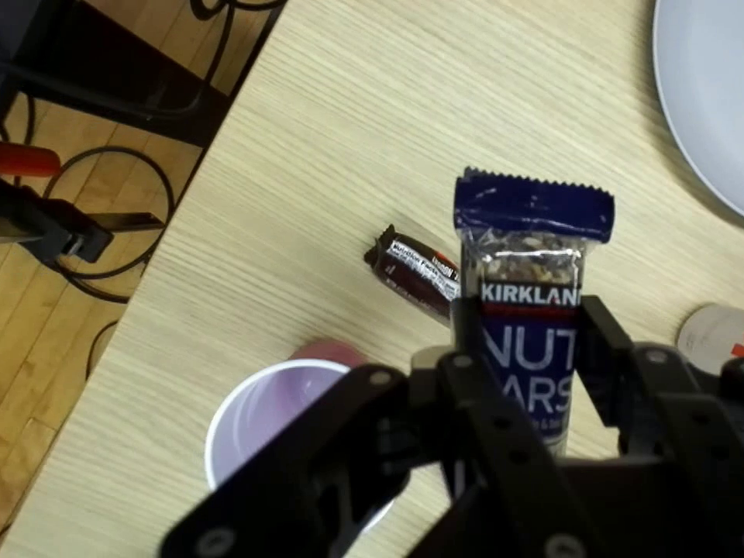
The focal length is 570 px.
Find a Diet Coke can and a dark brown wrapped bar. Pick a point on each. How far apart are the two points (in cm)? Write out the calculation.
Diet Coke can: at (737, 337), depth ≈ 34.8 cm
Dark brown wrapped bar: at (413, 272), depth ≈ 34.9 cm
Gap in the image plane ≈ 20.2 cm
Depth gap = 34.9 − 34.8 = 0.1 cm
Total distance = √(gap in the image plane² + depth gap²) = √(20.2² + 0.1²) = 20.2 cm
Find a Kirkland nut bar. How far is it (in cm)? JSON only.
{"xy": [535, 260], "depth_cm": 15.4}
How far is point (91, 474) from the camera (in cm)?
37.6
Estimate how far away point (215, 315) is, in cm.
37.0
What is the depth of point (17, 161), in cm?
37.6
